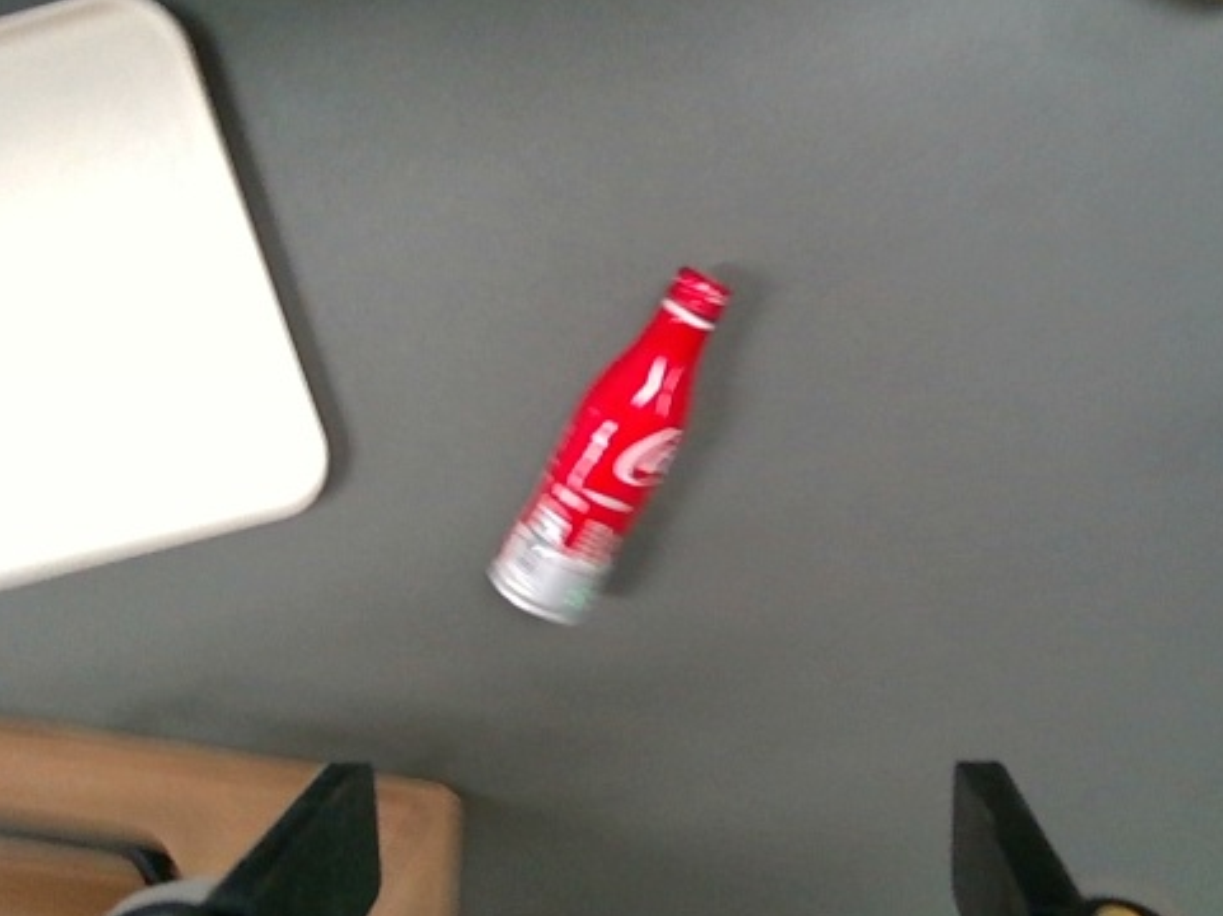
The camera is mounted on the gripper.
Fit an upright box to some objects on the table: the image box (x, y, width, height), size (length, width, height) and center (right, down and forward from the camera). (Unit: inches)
1. red bottle: [488, 270, 242, 353], [7.3, 2.0, 1.8], [0.1, -0.2, 19.1] in

